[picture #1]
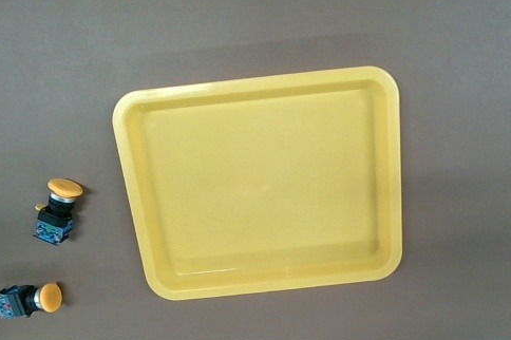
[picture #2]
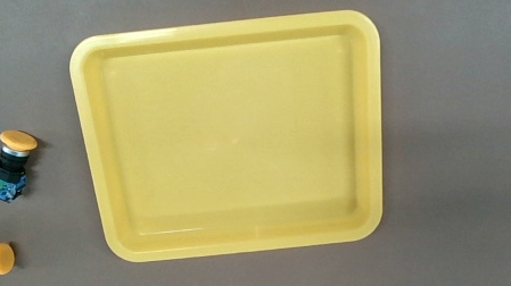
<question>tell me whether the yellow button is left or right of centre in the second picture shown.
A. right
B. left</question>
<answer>B.</answer>
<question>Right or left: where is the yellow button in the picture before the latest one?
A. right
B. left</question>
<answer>B.</answer>
